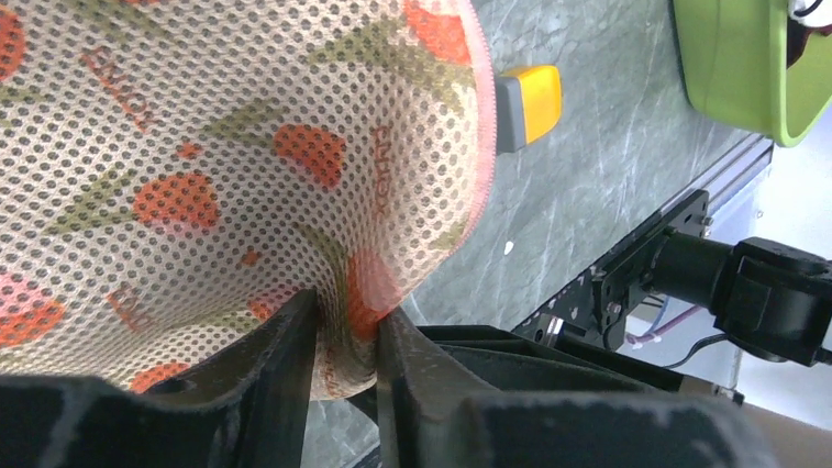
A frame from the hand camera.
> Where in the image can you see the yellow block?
(x=529, y=104)
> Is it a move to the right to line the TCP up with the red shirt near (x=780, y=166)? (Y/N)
I can't answer that: there isn't a red shirt in the photo.
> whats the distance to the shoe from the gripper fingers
I don't see any shoe in this image.
